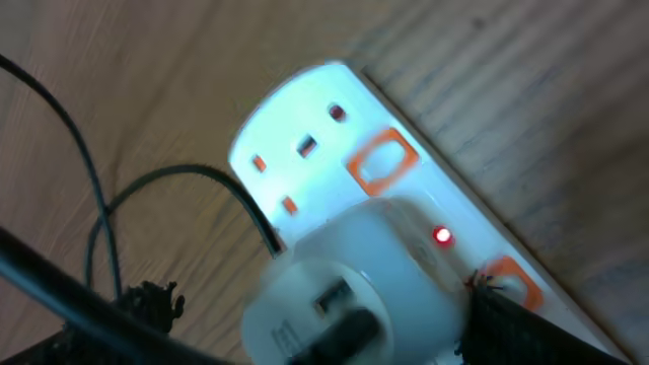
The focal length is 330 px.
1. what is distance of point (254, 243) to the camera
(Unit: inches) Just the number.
7.0
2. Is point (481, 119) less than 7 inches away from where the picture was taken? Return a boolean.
True
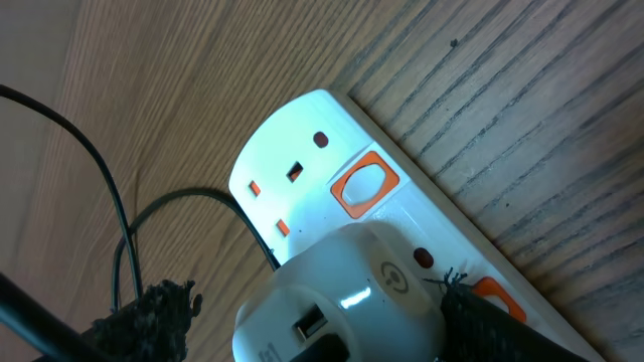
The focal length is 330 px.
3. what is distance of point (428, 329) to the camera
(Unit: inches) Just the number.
3.2
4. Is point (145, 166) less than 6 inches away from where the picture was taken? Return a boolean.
False
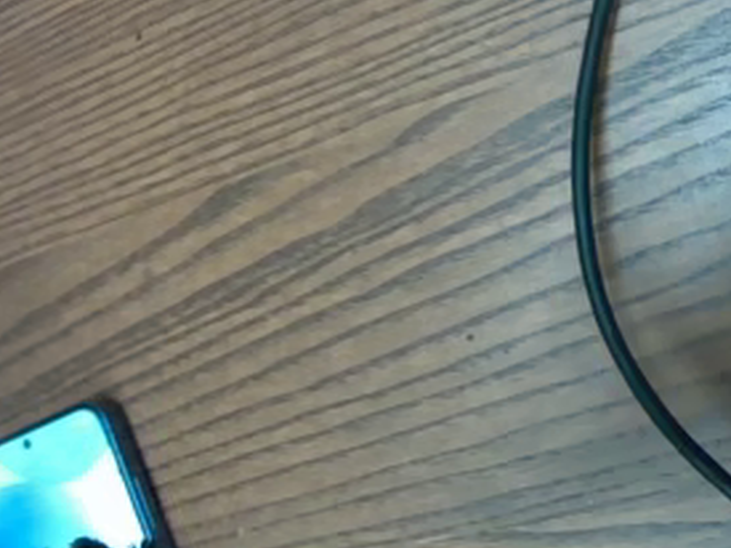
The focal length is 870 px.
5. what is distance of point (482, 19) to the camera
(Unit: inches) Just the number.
9.2
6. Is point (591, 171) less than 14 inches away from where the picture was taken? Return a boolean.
True
